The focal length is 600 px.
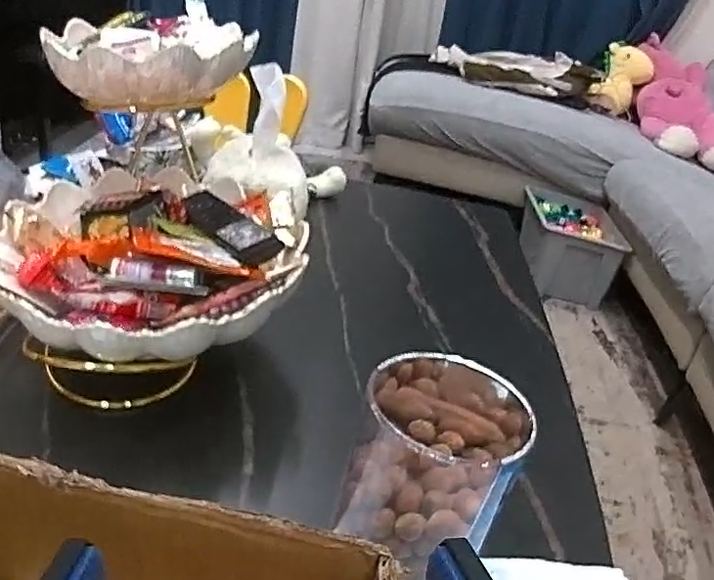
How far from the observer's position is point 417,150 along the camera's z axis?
1.80 meters

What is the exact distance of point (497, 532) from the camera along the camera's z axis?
0.42 meters

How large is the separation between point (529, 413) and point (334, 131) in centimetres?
230.1

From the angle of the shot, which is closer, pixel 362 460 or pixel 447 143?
pixel 362 460

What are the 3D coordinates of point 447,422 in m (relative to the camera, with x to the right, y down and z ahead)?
(0.054, 0.076, 0.349)

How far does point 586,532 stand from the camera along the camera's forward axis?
0.44 metres

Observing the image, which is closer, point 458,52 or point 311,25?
point 458,52

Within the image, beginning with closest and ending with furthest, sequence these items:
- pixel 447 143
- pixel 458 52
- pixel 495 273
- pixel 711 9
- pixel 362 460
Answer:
1. pixel 362 460
2. pixel 495 273
3. pixel 447 143
4. pixel 458 52
5. pixel 711 9

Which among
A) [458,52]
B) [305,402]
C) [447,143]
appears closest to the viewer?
[305,402]

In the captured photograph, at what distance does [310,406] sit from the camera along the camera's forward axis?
20.01 inches

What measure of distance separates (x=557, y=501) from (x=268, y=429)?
0.25m

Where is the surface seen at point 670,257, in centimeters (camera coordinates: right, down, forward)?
(72.6, -9.8, 126.6)

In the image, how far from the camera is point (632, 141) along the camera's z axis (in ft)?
5.96

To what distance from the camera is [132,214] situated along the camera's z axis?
0.53m

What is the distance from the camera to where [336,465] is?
0.46 meters

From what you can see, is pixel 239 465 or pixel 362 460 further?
pixel 239 465

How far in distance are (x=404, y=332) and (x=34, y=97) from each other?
67.49 inches

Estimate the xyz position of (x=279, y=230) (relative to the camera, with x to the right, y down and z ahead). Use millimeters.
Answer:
(-67, -53, 528)

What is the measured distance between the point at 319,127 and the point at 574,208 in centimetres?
117.1

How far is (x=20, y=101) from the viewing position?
1.75 metres

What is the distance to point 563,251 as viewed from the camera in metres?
1.57

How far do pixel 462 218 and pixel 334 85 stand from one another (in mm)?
1664

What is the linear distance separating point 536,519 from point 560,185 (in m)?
1.50
